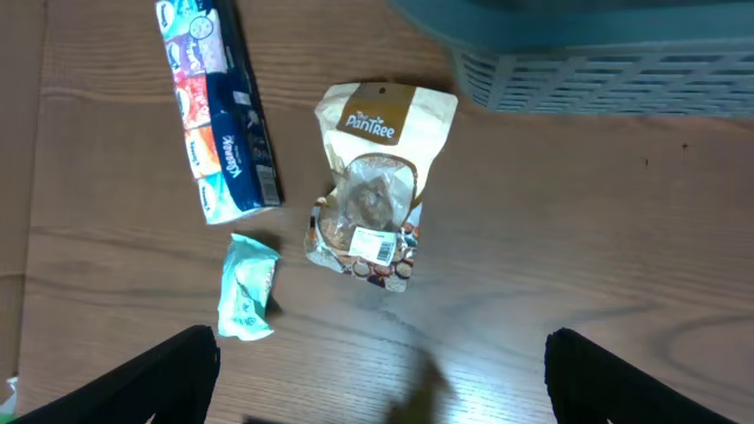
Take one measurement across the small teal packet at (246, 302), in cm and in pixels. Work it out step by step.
Real size ≈ 11.4 cm
Edge pixels: (243, 339), (253, 239)
Size in pixels = √((253 - 243)² + (339 - 239)²) = 100 px
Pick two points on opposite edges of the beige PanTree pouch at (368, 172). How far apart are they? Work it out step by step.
Real size ≈ 20.9 cm
Edge pixels: (341, 273), (392, 84)
Size in pixels = √((392 - 341)² + (273 - 84)²) = 196 px
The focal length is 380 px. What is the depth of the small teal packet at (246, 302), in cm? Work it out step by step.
Distance = focal length · real size / size in pixels = 380 · 11.4 / 100 = 43.3 cm
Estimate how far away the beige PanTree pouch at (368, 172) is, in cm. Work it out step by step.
Distance = focal length · real size / size in pixels = 380 · 20.9 / 196 = 40.5 cm
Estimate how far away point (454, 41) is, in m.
0.154
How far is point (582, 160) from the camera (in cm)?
40.2
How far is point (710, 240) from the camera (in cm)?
38.0
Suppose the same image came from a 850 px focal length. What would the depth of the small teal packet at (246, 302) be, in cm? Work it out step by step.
Distance = focal length · real size / size in pixels = 850 · 11.4 / 100 = 96.9 cm
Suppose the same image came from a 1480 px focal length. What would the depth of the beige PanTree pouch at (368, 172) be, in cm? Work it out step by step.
Distance = focal length · real size / size in pixels = 1480 · 20.9 / 196 = 157.8 cm
